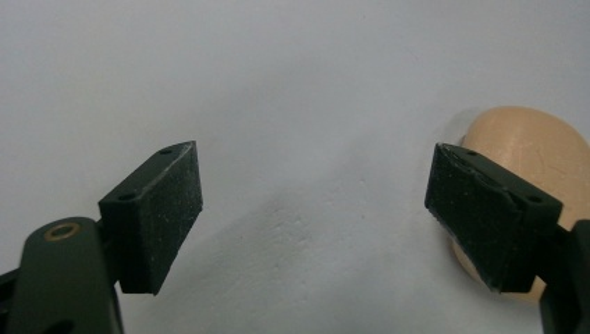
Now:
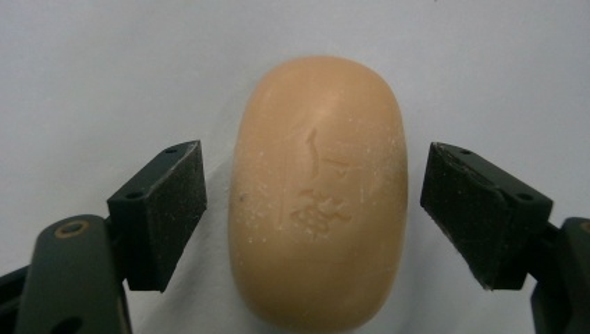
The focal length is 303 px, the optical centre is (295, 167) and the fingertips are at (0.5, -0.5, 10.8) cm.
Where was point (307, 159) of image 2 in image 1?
[537, 164]
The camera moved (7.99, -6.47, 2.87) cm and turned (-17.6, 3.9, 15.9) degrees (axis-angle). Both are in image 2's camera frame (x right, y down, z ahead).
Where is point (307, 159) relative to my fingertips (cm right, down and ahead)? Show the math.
Match in image 1: (537, 164)
Lens distortion: small
Without the rotation = (537, 164) rotated by (17.6, -3.9, -15.9) degrees = (500, 4)
Shift in x = 500 - 307 = 193 px
Pixels from centre = 500 - 295 = 205 px
Depth = (focal length * move right - pixels from centre * move ahead) / shift = (303 * 7.99 - 205 * 2.87) / 193 = (2420.97 - 588.35) / 193 = 1832.62 / 193 = 9.5 cm
Right of the camera = (x - centre x) * depth / focal length = (307 - 295) * 9.5 / 303 = 0.4 cm
Down from the camera = (y - centre y) * depth / focal length = (159 - 167) * 9.5 / 303 = -0.3 cm
Offset = (right, down, depth) - fingertips = (0.4, -0.3, 9.5) - (0.5, -0.5, 10.8) = (-0.1, 0.2, -1.3) cm
Between the fingers? yes
